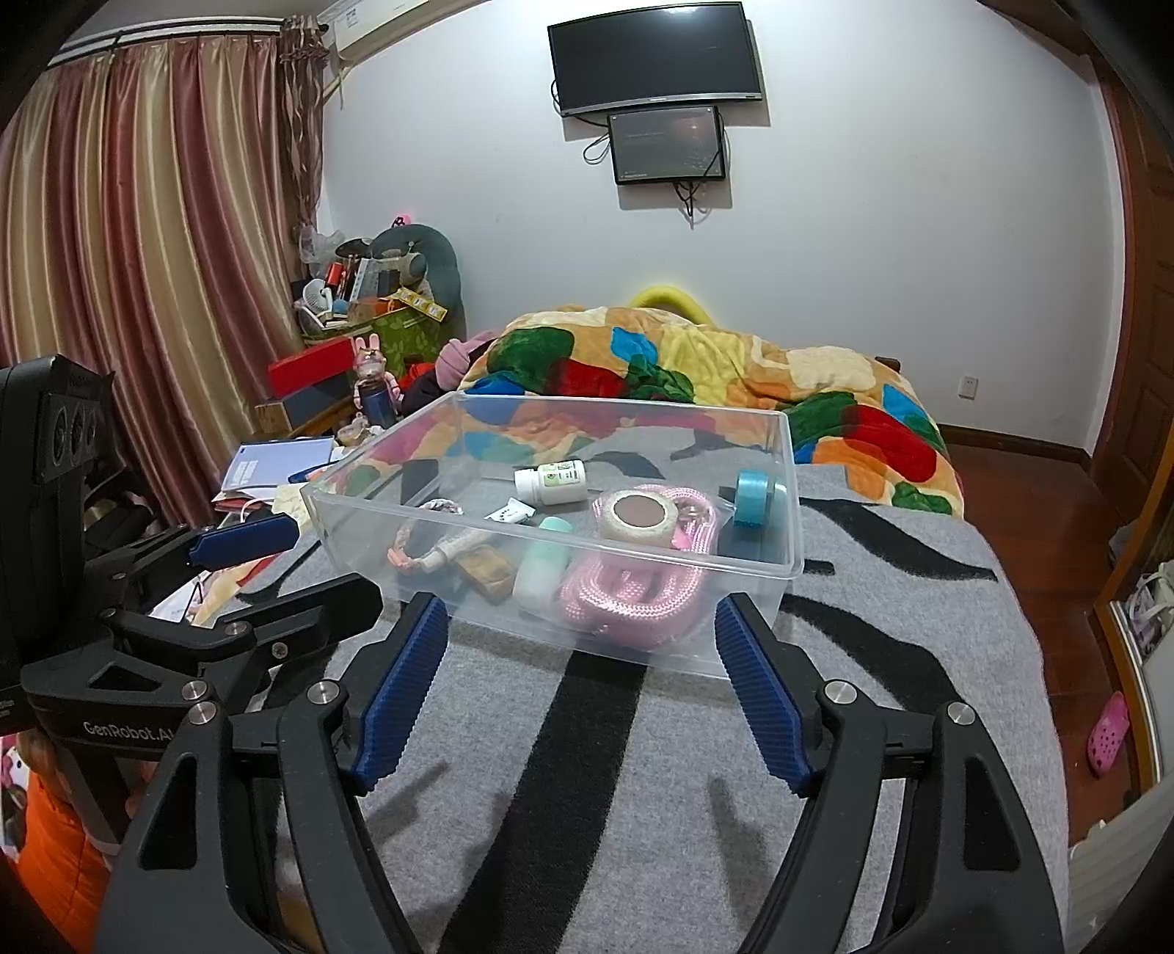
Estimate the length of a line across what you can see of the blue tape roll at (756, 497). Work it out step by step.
Real span ≈ 3.6 cm
Edge pixels: (747, 528), (755, 470)
Span in the image = √((755 - 747)² + (528 - 470)²) = 59 px
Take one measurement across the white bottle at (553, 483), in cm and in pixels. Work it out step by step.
Real span ≈ 5.0 cm
Edge pixels: (514, 490), (586, 479)
Span in the image = √((586 - 514)² + (490 - 479)²) = 73 px
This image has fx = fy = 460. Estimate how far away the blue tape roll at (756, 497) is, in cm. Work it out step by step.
Distance = focal length · real span / span in the image = 460 · 3.6 / 59 = 28.1 cm
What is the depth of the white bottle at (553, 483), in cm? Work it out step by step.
Distance = focal length · real span / span in the image = 460 · 5.0 / 73 = 31.5 cm
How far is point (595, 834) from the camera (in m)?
0.13
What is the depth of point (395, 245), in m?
1.69
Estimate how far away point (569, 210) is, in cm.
152.3
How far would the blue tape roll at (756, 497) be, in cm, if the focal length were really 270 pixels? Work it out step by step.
Distance = focal length · real span / span in the image = 270 · 3.6 / 59 = 16.5 cm
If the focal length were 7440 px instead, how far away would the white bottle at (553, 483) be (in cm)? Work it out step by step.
Distance = focal length · real span / span in the image = 7440 · 5.0 / 73 = 509.6 cm
